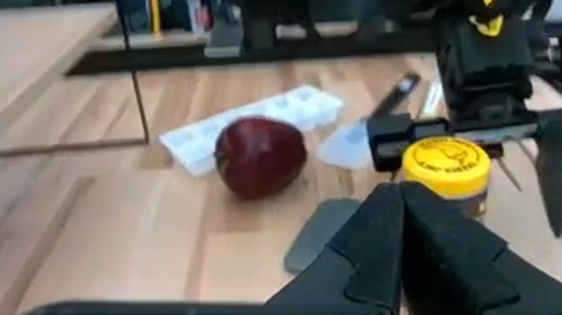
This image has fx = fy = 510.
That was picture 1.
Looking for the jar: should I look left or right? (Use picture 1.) right
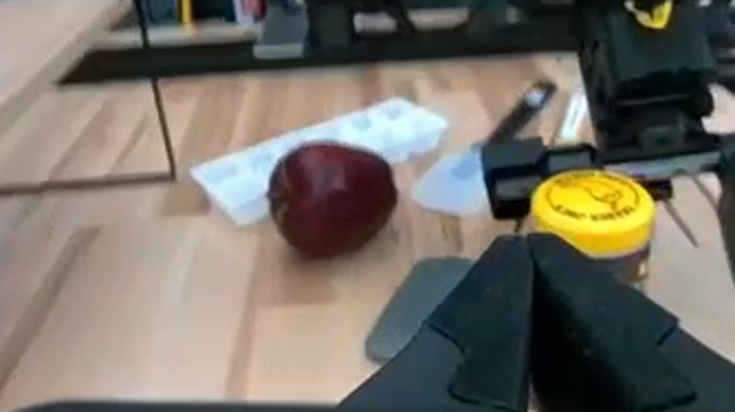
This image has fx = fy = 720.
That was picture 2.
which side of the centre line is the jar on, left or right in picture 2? right
